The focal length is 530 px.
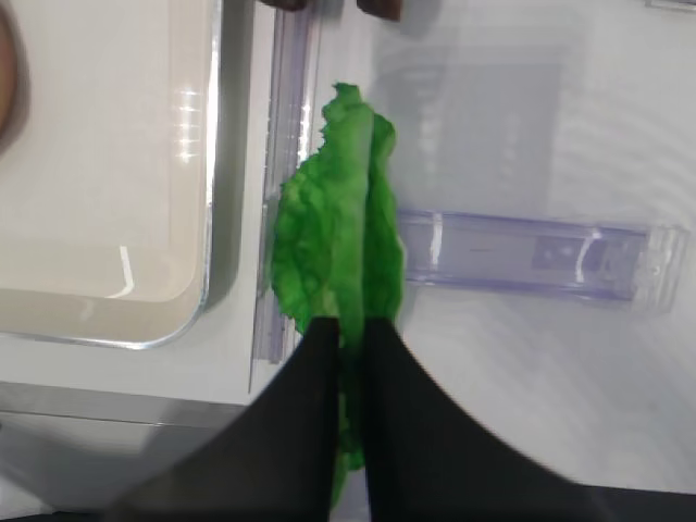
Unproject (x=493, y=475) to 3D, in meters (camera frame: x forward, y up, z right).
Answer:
(0.061, -0.026, 0.016)

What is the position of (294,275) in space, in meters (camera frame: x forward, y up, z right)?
(0.221, -0.013, -0.024)

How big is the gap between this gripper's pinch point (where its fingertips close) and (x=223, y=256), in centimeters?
12.7

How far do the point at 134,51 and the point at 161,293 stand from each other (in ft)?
0.334

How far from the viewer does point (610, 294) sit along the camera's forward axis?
0.796 feet

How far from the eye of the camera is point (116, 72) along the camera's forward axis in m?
0.214

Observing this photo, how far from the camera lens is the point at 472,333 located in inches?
9.74

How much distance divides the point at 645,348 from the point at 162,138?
0.775ft

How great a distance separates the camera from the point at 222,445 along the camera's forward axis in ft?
0.227

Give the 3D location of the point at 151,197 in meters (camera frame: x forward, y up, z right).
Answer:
(0.228, 0.020, -0.085)

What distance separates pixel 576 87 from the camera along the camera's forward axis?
0.219 m

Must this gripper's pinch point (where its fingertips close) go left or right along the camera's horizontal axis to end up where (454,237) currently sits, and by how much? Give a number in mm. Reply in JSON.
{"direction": "right", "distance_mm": 46}

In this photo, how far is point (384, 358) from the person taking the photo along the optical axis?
97 millimetres

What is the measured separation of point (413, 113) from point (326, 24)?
0.050 metres

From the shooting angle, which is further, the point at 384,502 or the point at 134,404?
the point at 134,404

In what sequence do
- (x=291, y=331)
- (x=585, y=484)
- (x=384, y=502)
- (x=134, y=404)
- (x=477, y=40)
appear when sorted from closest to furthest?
(x=384, y=502)
(x=477, y=40)
(x=291, y=331)
(x=585, y=484)
(x=134, y=404)

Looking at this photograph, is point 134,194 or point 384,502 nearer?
point 384,502

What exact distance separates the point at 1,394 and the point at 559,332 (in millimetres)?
495

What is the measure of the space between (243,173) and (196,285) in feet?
0.174

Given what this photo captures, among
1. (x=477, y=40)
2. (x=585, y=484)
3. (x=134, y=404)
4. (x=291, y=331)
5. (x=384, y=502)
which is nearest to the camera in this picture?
(x=384, y=502)

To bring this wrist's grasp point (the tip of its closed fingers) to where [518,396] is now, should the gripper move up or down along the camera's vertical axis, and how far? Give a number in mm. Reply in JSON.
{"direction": "down", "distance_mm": 48}

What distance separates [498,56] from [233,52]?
0.107 m

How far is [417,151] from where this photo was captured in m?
0.225

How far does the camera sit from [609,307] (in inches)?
9.62

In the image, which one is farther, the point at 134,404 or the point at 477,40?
the point at 134,404

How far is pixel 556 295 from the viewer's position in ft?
0.796

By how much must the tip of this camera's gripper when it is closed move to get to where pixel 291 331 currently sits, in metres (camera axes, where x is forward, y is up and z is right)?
(0.123, -0.015, -0.027)
